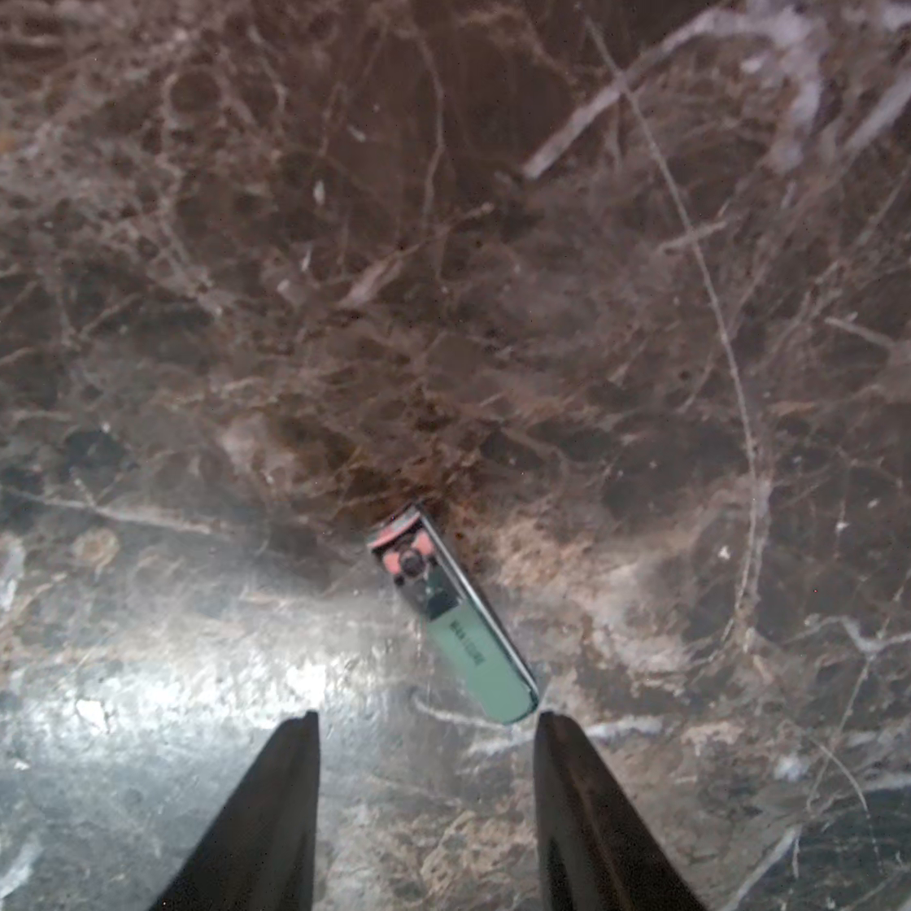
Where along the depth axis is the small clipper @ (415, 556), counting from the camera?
11 centimeters

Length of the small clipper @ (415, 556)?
5 centimeters

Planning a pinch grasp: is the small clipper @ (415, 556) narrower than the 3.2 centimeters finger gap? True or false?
true

